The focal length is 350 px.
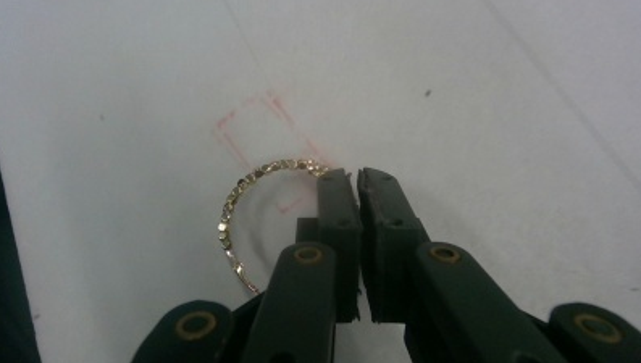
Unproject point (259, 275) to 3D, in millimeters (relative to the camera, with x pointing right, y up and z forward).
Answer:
(-20, -31, 116)

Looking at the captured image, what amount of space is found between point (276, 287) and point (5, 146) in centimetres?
14.2

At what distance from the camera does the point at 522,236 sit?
112mm

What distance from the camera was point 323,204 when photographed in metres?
0.09

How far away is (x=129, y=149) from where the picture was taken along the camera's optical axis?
0.435 feet

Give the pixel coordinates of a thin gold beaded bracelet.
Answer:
(238, 202)

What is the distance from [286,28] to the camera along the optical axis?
0.14 metres

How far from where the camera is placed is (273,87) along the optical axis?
13.4 cm

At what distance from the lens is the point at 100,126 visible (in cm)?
13.6

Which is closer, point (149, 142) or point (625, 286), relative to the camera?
point (625, 286)

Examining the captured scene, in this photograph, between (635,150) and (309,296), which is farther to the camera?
(635,150)

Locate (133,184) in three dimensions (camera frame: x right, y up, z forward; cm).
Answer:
(-6.9, -0.1, 12.9)

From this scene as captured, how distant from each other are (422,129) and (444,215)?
0.102 ft

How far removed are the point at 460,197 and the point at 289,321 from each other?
0.08 m

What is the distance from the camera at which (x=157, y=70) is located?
14.1cm

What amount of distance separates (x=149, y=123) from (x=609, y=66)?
0.17 meters

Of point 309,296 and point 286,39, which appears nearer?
point 309,296

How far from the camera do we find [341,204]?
3.41 inches
